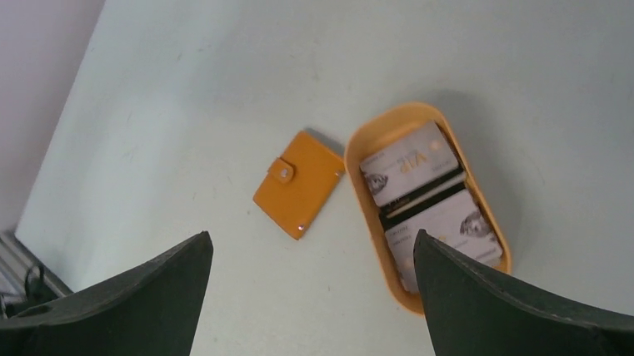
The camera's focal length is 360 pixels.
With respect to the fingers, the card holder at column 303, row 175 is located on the left.
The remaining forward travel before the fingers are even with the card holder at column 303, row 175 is 20 cm.
